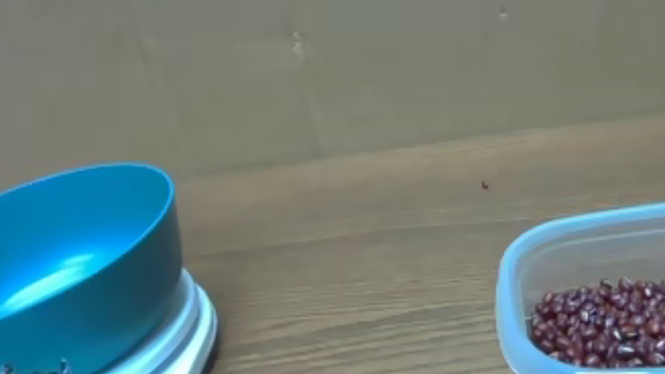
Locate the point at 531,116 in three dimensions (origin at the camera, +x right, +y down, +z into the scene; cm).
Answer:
(18.7, -6.6, 59.9)

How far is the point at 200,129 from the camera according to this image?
26.38 inches

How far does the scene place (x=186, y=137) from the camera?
67.7 cm

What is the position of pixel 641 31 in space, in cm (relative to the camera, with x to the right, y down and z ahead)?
(27.0, -13.6, 54.4)

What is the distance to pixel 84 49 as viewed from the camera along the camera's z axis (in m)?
0.65

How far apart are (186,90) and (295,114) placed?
4.24 inches

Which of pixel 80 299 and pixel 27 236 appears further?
pixel 27 236

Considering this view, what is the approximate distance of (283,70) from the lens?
24.65 inches

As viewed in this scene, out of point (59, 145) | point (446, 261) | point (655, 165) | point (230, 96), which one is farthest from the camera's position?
point (59, 145)

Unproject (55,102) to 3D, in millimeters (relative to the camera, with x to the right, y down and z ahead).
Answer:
(-269, -84, 687)

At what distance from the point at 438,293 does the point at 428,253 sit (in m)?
0.05

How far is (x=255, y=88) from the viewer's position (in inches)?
25.20

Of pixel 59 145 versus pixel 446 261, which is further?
pixel 59 145

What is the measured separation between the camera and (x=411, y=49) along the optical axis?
0.59m

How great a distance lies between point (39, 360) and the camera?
0.33 meters

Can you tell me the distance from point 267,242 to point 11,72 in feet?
1.11

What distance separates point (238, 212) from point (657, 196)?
344mm

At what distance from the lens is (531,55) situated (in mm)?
574

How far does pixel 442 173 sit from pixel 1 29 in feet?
1.44

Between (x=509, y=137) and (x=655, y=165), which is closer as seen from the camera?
(x=655, y=165)

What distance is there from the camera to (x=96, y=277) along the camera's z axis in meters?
0.33

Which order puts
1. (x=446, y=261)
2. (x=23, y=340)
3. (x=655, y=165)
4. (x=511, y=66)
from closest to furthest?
(x=23, y=340)
(x=446, y=261)
(x=655, y=165)
(x=511, y=66)

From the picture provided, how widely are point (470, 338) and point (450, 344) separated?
0.040 feet
